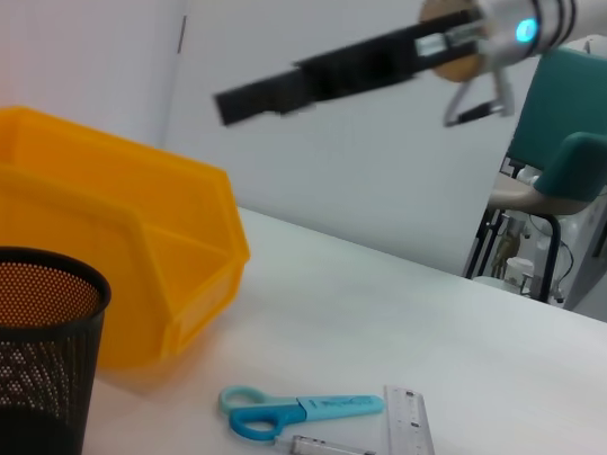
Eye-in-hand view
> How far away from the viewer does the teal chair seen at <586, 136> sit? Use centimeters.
131 cm
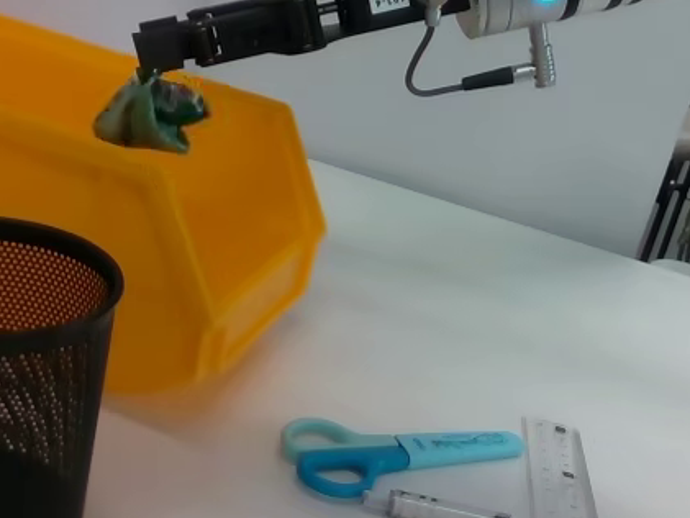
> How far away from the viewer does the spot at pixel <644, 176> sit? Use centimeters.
80 cm
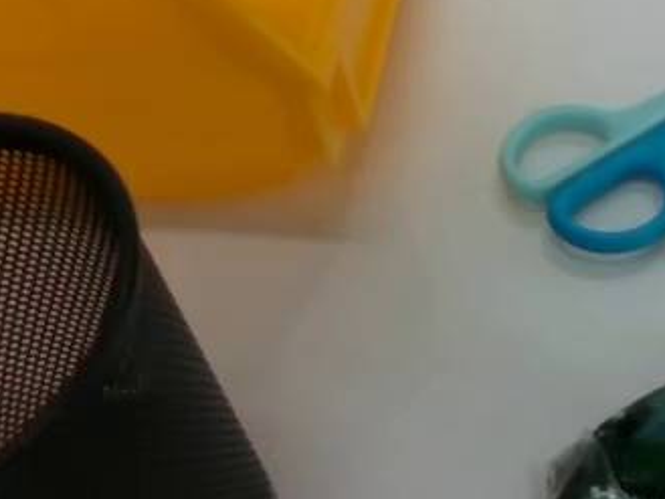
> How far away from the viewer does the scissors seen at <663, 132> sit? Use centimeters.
32 cm
